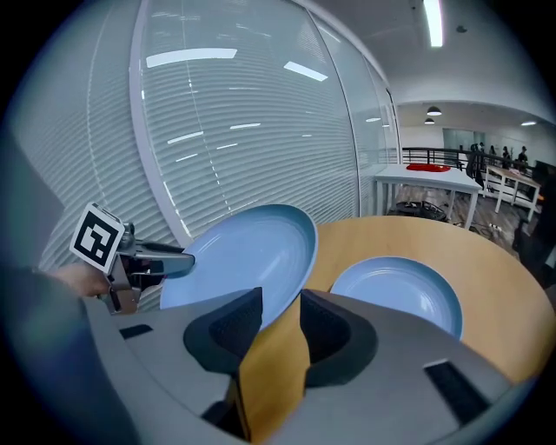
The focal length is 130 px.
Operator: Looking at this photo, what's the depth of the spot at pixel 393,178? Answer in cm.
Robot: 97.9 centimetres.
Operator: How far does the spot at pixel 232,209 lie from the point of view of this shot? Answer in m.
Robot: 0.444 metres.
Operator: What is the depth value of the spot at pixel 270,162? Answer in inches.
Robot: 19.4 inches.
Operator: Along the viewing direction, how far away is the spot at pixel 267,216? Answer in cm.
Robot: 21.4 centimetres.
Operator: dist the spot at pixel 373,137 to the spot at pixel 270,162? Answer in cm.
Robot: 134.8 centimetres.
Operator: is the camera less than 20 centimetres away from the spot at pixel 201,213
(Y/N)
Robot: N.
